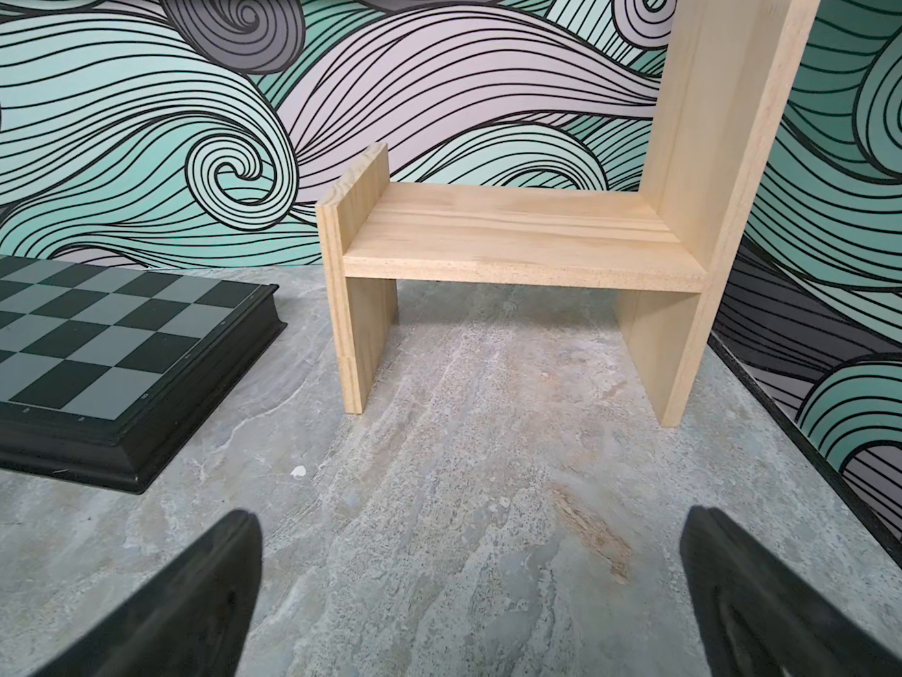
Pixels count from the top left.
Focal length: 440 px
The left-right offset of the black chessboard located at (56, 356) with respect to the end effector is 27 cm to the left.
The forward distance from the fingertips along the tool axis to the wooden chair-shaped stand located at (519, 235) is 20 cm.
The camera sees the black chessboard located at (56, 356) at a depth of 28 cm.
